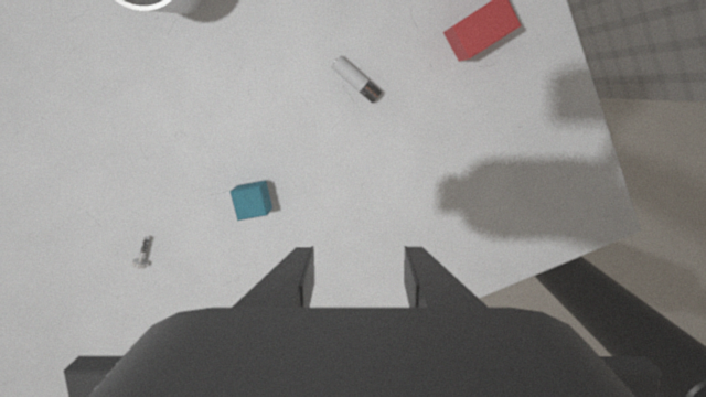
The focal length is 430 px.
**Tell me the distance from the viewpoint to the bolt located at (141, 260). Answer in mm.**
436 mm

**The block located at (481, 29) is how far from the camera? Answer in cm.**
35.1 cm

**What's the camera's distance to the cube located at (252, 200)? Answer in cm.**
39.9 cm

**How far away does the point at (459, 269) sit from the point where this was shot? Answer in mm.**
448 mm

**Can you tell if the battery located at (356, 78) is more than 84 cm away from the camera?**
no

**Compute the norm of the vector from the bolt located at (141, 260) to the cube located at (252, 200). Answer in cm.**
14.0 cm

